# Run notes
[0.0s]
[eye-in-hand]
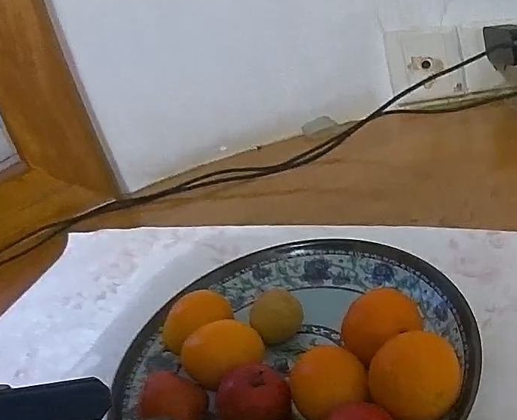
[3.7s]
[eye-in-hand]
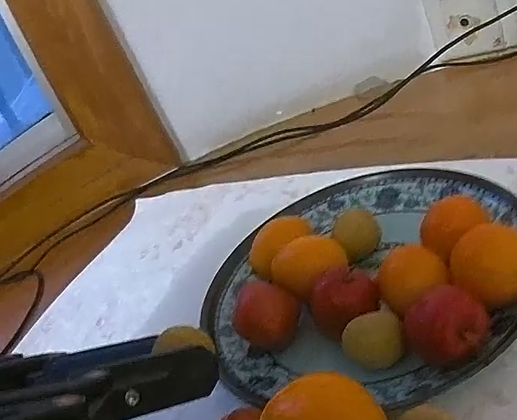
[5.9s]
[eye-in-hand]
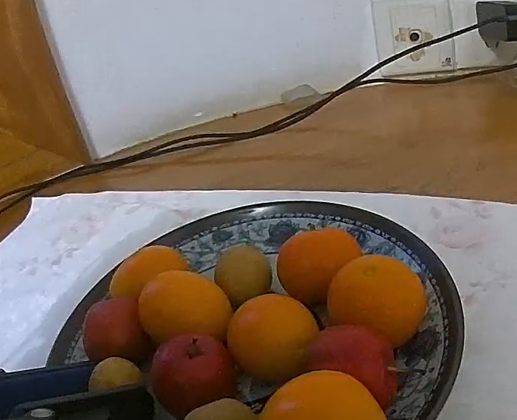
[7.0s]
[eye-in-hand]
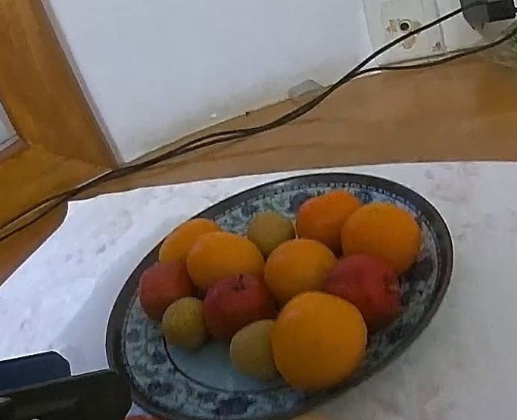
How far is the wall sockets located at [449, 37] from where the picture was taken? around 20.4 inches
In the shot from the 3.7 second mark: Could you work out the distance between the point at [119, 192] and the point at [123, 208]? around 1.8 inches
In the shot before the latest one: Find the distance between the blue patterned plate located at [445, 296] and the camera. around 6.5 inches
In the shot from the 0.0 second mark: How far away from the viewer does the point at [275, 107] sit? around 20.7 inches
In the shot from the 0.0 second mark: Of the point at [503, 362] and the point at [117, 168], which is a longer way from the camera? the point at [117, 168]
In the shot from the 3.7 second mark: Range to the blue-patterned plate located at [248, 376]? around 7.9 inches
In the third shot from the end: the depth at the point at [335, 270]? around 7.9 inches
